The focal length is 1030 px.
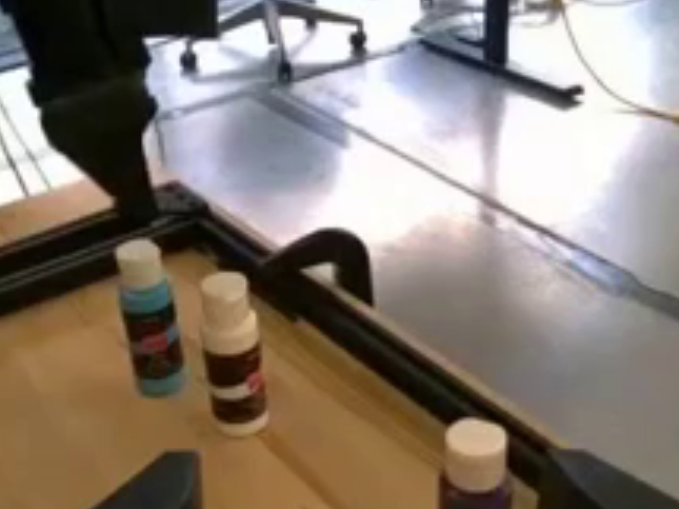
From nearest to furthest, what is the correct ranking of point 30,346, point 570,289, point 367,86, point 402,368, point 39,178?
point 402,368
point 30,346
point 570,289
point 39,178
point 367,86

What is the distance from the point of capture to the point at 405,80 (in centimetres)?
355.9

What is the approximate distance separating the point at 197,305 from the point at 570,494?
66.9 centimetres

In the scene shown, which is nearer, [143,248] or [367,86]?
[143,248]

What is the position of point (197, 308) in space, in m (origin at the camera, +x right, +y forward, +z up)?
(-0.105, 0.746, -0.040)

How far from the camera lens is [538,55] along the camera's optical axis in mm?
3677

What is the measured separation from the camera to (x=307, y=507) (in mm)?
560

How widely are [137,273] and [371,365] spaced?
0.165 m

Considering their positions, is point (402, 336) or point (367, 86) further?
point (367, 86)

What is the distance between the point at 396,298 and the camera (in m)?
2.357

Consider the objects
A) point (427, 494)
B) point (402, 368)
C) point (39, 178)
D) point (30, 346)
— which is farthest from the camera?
point (39, 178)

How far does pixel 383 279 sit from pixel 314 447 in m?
1.831

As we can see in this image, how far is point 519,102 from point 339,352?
9.062 ft

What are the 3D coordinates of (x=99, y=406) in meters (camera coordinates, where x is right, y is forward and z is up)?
(-0.156, 0.651, -0.098)

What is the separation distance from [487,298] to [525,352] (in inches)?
8.88

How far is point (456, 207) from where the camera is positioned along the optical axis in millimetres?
2732

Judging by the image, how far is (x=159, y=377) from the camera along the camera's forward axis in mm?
650

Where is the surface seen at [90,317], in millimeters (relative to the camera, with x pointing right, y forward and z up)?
(-184, 744, -47)

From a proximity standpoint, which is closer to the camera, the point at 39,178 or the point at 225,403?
the point at 225,403

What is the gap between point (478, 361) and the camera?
212.7 centimetres

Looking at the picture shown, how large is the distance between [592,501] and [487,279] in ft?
7.671

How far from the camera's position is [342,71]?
365.7 cm

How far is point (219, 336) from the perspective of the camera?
582 mm
